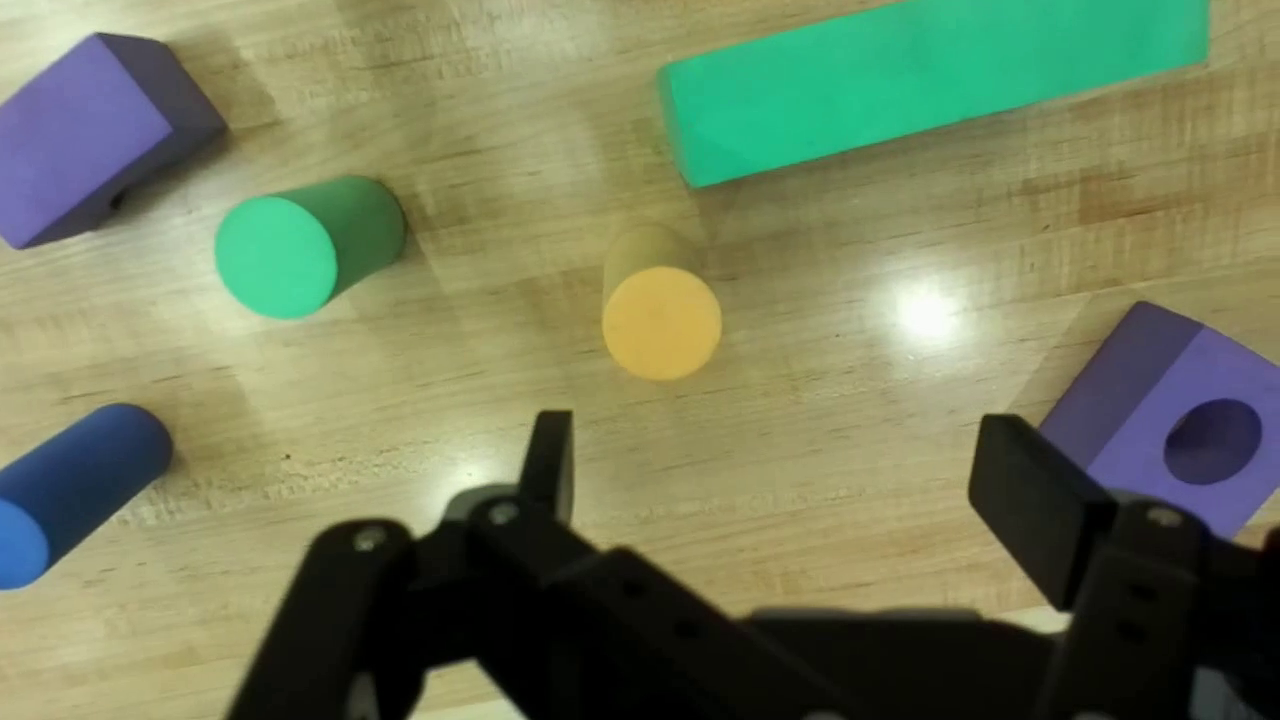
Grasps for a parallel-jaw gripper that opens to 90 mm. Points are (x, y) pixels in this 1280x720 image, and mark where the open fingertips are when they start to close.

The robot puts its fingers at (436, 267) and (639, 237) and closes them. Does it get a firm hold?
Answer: No

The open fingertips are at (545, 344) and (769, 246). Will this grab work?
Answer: Yes

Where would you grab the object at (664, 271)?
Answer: [[574, 313], [741, 289]]

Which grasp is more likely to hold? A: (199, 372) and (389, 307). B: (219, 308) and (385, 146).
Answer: B

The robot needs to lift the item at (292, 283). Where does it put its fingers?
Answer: [[272, 159], [355, 323]]

